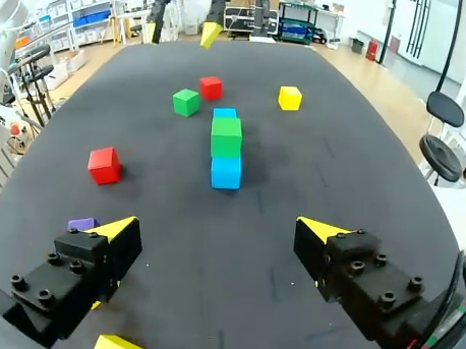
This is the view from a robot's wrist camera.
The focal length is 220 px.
If the gripper is at the image centre, which way, left or right, must it move in the image to reach the red cube at x=104, y=168? Left.
Does the yellow cube at x=290, y=99 fall short of being as close to the camera as the red cube at x=104, y=168? Yes.
If a robot sorting these two by position mixed up its rule and ordered them right-to-left instead of left-to-right, which comes first, the green cube at x=185, y=101 or the red cube at x=104, y=168? The green cube.
With a horizontal ruler's zero at the left edge of the photo, which has the larger reading, the green cube at x=185, y=101 or the yellow cube at x=290, y=99? The yellow cube.
A time-of-flight sensor at the camera times light round trips. Which gives the shorter round trip: the green cube at x=185, y=101 or the red cube at x=104, y=168? The red cube.
